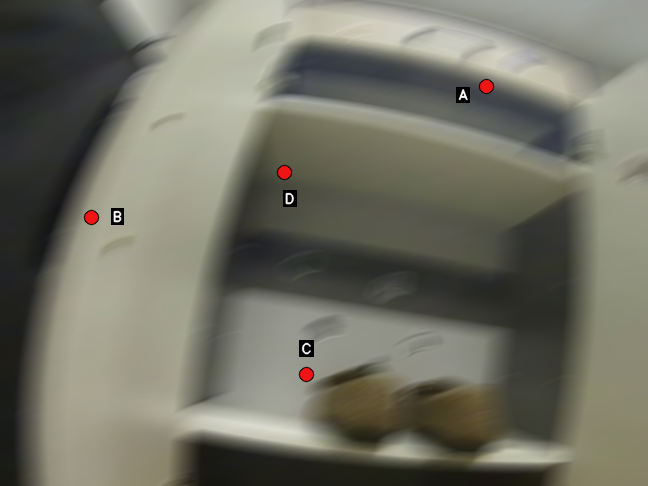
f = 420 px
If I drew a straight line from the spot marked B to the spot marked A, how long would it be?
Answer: 65.9 cm
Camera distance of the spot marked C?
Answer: 68.1 cm
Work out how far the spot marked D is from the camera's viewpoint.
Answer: 74.5 cm
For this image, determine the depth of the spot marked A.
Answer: 62.8 cm
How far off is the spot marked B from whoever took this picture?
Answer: 17.3 cm
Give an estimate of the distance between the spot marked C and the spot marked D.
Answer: 41.2 cm
